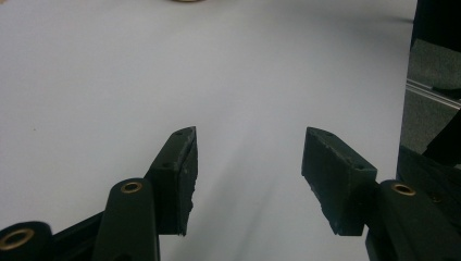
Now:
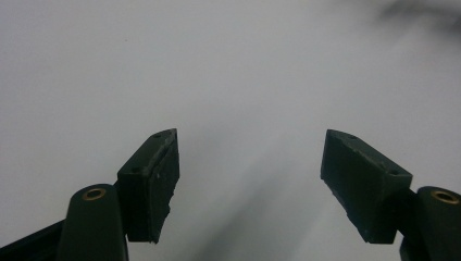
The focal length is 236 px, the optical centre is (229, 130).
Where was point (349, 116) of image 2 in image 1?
[280, 165]
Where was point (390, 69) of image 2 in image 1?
[313, 96]
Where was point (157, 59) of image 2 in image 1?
[74, 146]
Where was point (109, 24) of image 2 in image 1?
[11, 111]
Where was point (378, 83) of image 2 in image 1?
[304, 117]
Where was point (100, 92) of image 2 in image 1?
[11, 209]
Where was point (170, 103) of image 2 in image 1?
[95, 200]
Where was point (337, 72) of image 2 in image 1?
[264, 114]
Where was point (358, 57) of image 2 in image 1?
[282, 90]
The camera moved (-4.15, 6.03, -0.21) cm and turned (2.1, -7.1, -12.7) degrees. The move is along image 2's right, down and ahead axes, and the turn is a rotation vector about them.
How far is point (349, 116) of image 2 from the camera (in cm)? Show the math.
Match in image 1: (280, 165)
Lens distortion: small
With the camera's turn undone = (280, 165) rotated by (-2.1, 7.1, 12.7) degrees = (301, 189)
Parallax in y = 189 - 116 = 73 px
Pixels from centre = 189 - 130 = 59 px
Depth = (focal length * move down - pixels from centre * move ahead) / parallax = (236 * 6.03 - 59 * (-0.21)) / 73 = (1423.08 - (-12.39)) / 73 = 1435.47 / 73 = 19.7 cm
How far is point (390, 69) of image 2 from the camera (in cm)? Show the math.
Match in image 1: (313, 96)
Lens distortion: small
With the camera's turn undone = (313, 96) rotated by (-2.1, 7.1, 12.7) degrees = (352, 127)
Parallax in y = 127 - 69 = 58 px
Pixels from centre = 127 - 130 = -3 px
Depth = (focal length * move down - pixels from centre * move ahead) / parallax = (236 * 6.03 - (-3) * (-0.21)) / 58 = (1423.08 - 0.63) / 58 = 1422.45 / 58 = 24.5 cm
